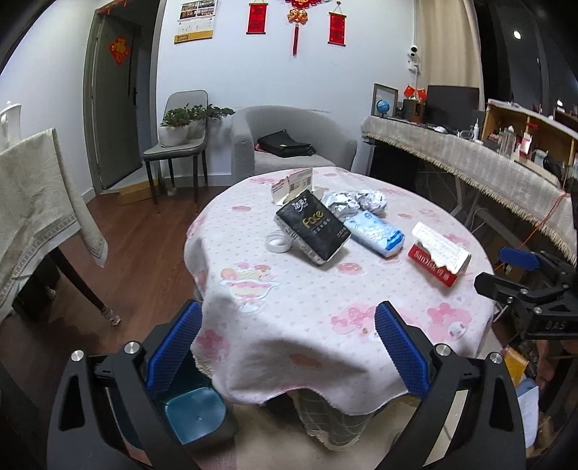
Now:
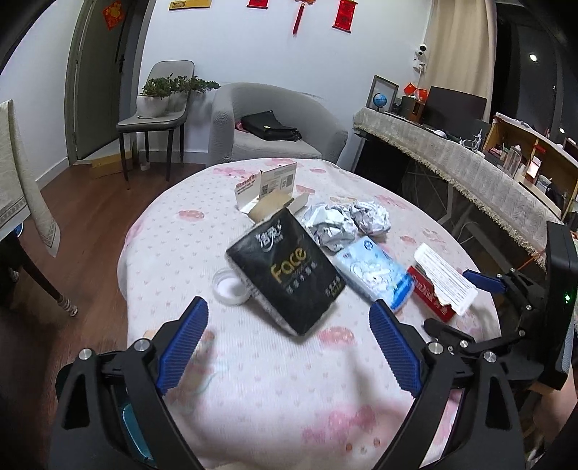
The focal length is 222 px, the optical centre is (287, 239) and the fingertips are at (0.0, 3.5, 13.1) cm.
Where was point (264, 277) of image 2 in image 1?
[299, 225]
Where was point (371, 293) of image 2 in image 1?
[371, 242]
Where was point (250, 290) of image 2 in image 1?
[291, 236]
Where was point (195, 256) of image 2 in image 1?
[250, 230]
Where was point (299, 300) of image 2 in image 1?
[321, 239]
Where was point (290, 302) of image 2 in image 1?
[316, 240]
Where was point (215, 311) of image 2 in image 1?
[268, 256]
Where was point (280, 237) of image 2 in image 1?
[306, 204]
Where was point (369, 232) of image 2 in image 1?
[371, 210]
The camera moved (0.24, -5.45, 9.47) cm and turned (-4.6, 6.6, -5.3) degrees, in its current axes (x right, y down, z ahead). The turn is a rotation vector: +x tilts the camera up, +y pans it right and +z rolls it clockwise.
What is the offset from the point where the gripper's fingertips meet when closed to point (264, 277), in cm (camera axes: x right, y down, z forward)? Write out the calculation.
In image 1: (299, 225)
Lens distortion: small
Corrected for the turn = (299, 225) rotated by (4.6, -6.6, 5.3) degrees = (275, 207)
Parallax in y = 207 - 277 = -70 px
Pixels from centre = 207 - 239 = -32 px
Depth = (focal length × move down - pixels from centre × move ahead) / parallax = (222 × (-5.45) - (-32) × 9.47) / (-70) = (-1209.9 - (-303.04)) / (-70) = -906.86 / (-70) = 13.0 cm
Right of the camera = (x - centre x) × depth / focal length = (264 - 287) × 13.0 / 222 = -1.3 cm
Down from the camera = (y - centre y) × depth / focal length = (277 - 239) × 13.0 / 222 = 2.2 cm
Offset = (right, down, depth) - fingertips = (-1.3, 2.2, 13.0) - (0.0, 3.5, 13.1) = (-1.3, -1.3, -0.1) cm
Would closing now pinch that exact spot? maybe
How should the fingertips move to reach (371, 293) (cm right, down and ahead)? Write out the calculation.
In image 1: (371, 242)
Lens distortion: small
Corrected for the turn = (371, 242) rotated by (4.6, -6.6, 5.3) degrees = (343, 231)
Parallax in y = 231 - 293 = -62 px
Pixels from centre = 231 - 239 = -8 px
Depth = (focal length × move down - pixels from centre × move ahead) / parallax = (222 × (-5.45) - (-8) × 9.47) / (-62) = (-1209.9 - (-75.76)) / (-62) = -1134.14 / (-62) = 18.3 cm
Right of the camera ≈ 7.4 cm
Down from the camera ≈ 4.8 cm
Offset = (right, down, depth) - fingertips = (7.4, 4.8, 18.3) - (0.0, 3.5, 13.1) = (7.4, 1.3, 5.2) cm
Would closing now pinch that exact spot? no
